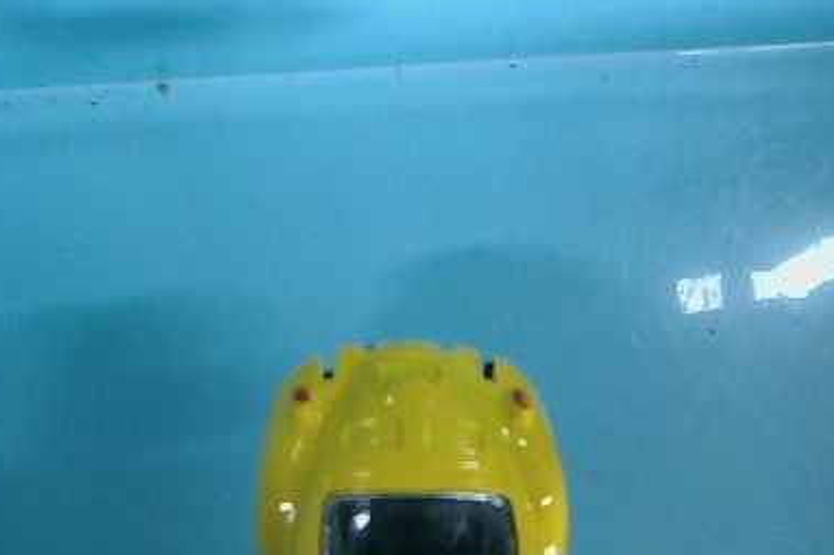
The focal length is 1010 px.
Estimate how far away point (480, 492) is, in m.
0.137
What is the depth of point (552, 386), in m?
0.233
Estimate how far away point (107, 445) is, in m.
0.226
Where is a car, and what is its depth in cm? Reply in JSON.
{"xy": [412, 510], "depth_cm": 13.6}
